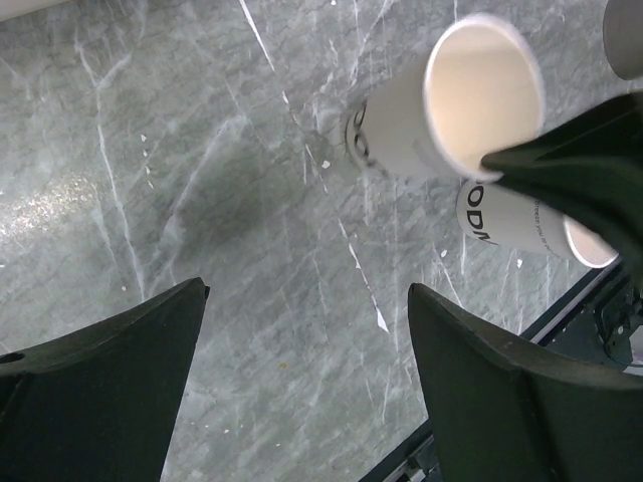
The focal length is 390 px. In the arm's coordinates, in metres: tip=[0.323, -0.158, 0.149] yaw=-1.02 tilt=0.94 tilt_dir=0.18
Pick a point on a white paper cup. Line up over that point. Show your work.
White paper cup: pixel (442, 100)
Spot straight below the gripper: (224, 263)
Offset right in the picture ≈ 0.133 m
Offset up in the picture ≈ 0.114 m
Picture right, in the arm's axes = (cos(yaw), sin(yaw)) = (cos(-1.02), sin(-1.02)) = (0.523, -0.852)
Picture up, in the arm's axes = (-sin(yaw), cos(yaw)) = (0.852, 0.523)
Move = offset right * picture right + offset up * picture up = 0.133 * (0.523, -0.852) + 0.114 * (0.852, 0.523) = (0.167, -0.054) m
Goal = tip + move = (0.323, -0.158) + (0.167, -0.054) = (0.490, -0.212) m
Distance to move = sqrt(0.167^2 + (-0.054)^2) = 0.176 m
Lined up already (within 0.02 m)? 0.176 >= 0.02, so no
